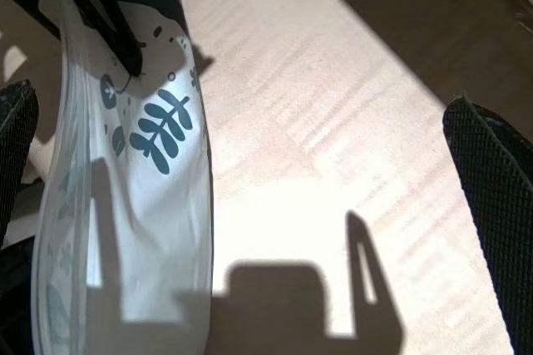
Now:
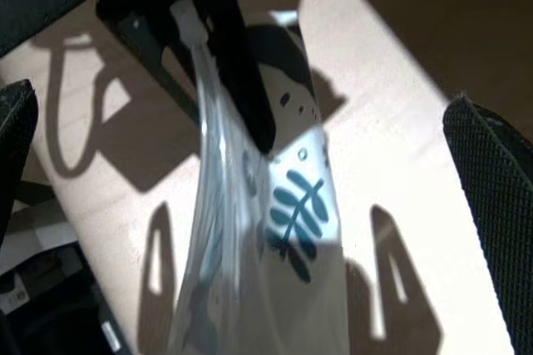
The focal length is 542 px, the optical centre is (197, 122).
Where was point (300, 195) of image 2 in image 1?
moved
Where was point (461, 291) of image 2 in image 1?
[403, 198]
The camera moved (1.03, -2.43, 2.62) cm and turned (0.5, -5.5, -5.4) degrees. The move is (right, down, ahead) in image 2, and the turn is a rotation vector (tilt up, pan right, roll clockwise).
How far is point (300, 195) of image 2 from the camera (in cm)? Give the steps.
In image 1: it moved, so can't triangulate
Depth ≈ 20.2 cm
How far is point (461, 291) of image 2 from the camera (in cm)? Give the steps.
In image 1: (403, 198)
Lens distortion: small
Without the rotation = (403, 198) rotated by (-0.5, 5.5, 5.4) degrees = (456, 229)
Disparity in y = 229 - 291 = -62 px
Pixels from centre = 229 - 122 = 107 px
Depth = (focal length * move down - pixels from centre * move ahead) / disparity = (542 * (-2.43) - 107 * 2.62) / (-62) = (-1317.06 - 280.34) / (-62) = -1597.4 / (-62) = 25.8 cm
